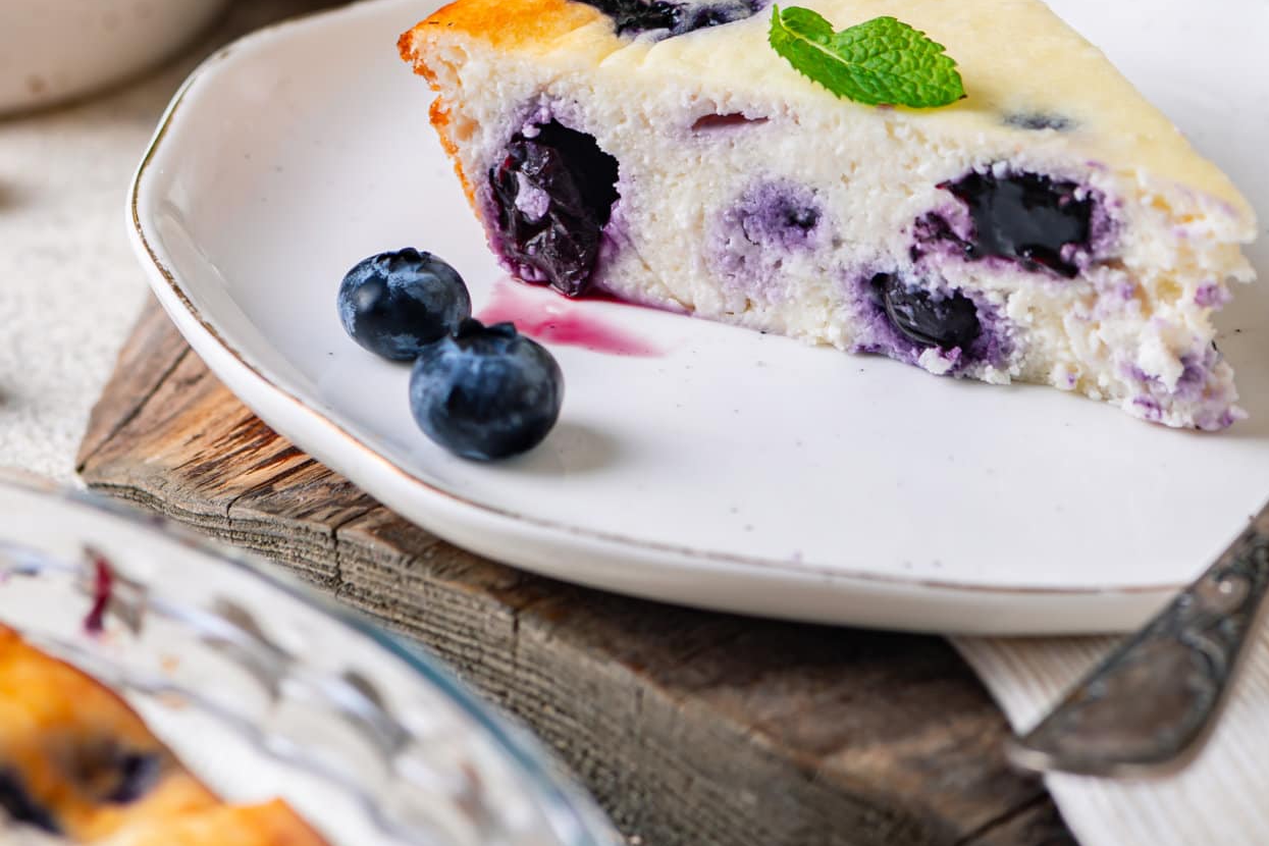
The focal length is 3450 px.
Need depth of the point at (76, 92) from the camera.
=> 48.4 centimetres.
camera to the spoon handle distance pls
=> 32.1 centimetres.
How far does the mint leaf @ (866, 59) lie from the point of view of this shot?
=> 37.9 centimetres.
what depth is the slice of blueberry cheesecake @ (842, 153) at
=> 38.2 centimetres.
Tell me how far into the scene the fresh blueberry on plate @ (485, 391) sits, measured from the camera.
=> 35.5 centimetres.
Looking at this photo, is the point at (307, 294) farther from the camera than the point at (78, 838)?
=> Yes.
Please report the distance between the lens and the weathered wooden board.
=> 33.7 centimetres.
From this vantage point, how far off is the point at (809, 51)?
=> 38.2 centimetres.
